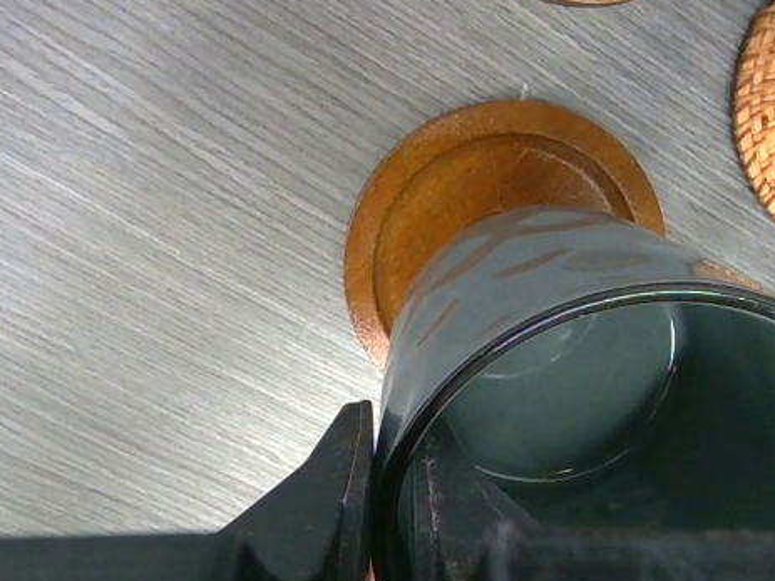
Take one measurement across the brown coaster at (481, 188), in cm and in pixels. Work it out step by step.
Real size ≈ 9.9 cm
Edge pixels: (344, 275), (619, 140)
Size in pixels = √((619 - 344)² + (275 - 140)²) = 306 px
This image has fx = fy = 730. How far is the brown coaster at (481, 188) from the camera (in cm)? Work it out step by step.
Distance from the camera = focal length × real size / size in pixels = 730 × 9.9 / 306 = 23.6 cm
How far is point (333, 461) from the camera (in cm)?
11.1
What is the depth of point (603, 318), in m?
0.186
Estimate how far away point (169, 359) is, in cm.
25.6
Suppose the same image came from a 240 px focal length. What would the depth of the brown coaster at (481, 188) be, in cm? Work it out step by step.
Distance from the camera = focal length × real size / size in pixels = 240 × 9.9 / 306 = 7.8 cm
